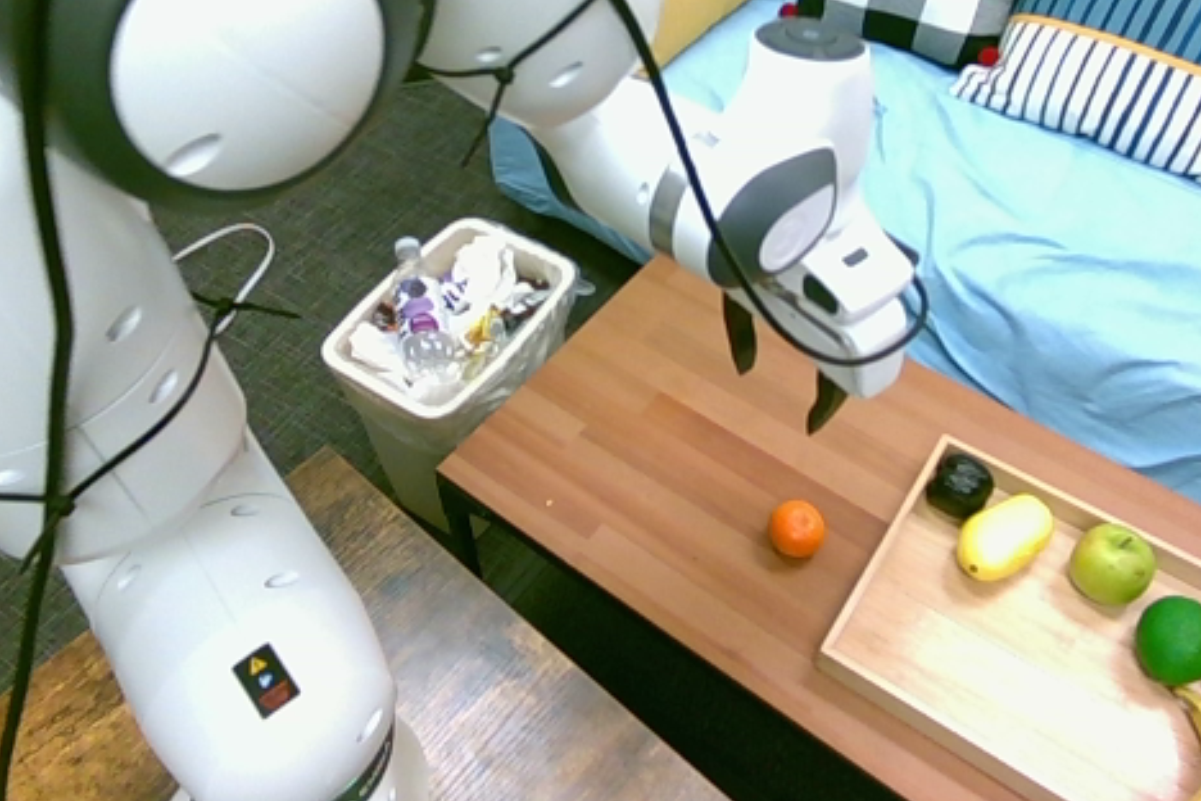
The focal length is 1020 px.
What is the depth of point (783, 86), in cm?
62.3
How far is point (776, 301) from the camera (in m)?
0.791
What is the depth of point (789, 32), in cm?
65.4
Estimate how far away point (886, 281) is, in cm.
70.3
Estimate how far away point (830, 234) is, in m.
0.705
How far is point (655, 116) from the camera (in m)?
0.653
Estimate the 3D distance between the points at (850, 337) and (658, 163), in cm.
19.4
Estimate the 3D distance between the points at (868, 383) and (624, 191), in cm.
23.7
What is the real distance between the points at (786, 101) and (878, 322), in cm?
18.5
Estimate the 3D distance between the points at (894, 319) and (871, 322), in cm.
2.0
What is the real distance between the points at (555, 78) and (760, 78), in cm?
23.6
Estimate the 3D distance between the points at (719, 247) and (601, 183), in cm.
9.7
